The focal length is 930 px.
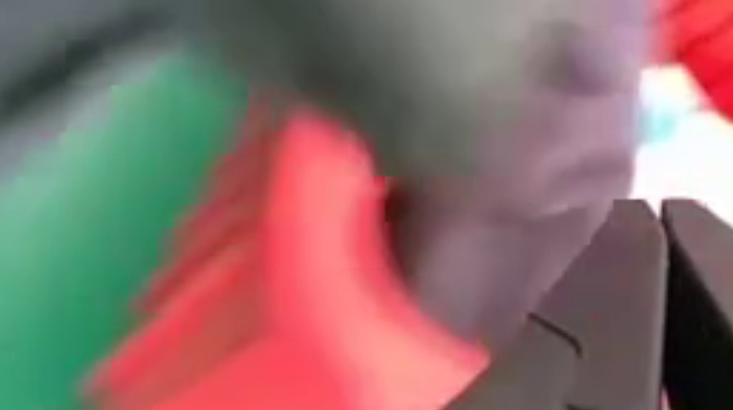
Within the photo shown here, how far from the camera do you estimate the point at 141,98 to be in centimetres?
41.9

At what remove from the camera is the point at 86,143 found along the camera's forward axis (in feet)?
1.30

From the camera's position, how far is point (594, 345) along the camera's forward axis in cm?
6.8

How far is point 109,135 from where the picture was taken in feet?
1.32

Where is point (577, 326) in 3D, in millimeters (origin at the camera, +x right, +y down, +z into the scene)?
(16, 9, 72)

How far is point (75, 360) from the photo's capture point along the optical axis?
1.180 ft

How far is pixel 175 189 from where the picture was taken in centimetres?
40.7

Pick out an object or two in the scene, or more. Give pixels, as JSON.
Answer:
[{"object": "garment", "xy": [511, 226]}]

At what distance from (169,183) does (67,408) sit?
0.10 meters

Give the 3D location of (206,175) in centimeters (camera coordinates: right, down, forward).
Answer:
(-6.5, -1.4, 41.8)

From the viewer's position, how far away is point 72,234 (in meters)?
0.38

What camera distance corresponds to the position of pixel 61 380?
1.163ft
